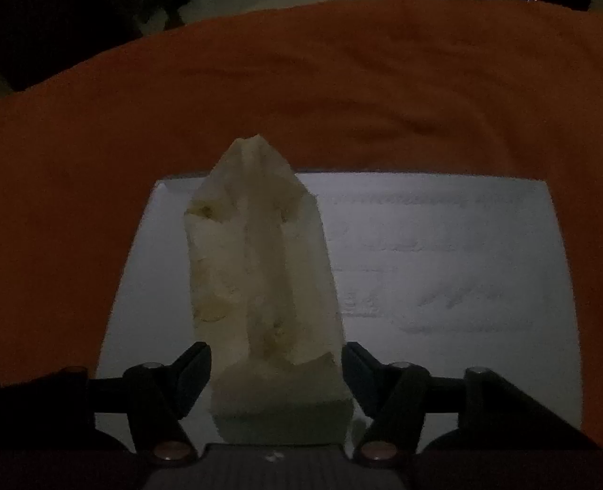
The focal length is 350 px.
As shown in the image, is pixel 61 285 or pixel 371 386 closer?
pixel 371 386

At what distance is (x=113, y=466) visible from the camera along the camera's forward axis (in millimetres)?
47

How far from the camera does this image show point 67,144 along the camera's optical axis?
1.487 feet

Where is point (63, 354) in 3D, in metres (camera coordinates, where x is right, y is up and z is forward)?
(-0.237, -0.106, 0.280)

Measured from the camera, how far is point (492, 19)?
400mm

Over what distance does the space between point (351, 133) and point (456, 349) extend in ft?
0.75

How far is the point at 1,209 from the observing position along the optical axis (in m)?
0.43

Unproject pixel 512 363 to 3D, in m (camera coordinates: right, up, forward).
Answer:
(0.127, -0.068, 0.174)

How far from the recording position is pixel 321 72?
39.1 cm

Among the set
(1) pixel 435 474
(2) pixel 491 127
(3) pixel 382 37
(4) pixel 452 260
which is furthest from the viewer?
(3) pixel 382 37

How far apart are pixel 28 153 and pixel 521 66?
0.79 m

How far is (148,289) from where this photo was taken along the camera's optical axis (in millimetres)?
250

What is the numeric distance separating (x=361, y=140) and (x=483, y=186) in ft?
0.43

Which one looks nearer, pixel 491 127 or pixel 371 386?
pixel 371 386

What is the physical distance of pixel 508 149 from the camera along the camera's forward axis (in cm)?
29.0

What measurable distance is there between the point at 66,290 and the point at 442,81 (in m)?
0.48

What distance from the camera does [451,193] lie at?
0.24m

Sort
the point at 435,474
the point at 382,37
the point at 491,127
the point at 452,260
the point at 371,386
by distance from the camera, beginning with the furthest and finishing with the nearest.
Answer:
the point at 382,37 → the point at 491,127 → the point at 452,260 → the point at 371,386 → the point at 435,474

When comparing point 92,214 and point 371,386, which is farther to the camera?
point 92,214

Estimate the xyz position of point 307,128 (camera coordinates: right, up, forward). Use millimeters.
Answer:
(7, 119, 348)

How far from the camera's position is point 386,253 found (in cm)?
22.5

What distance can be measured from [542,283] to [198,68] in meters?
0.50

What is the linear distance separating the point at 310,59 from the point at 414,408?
436mm
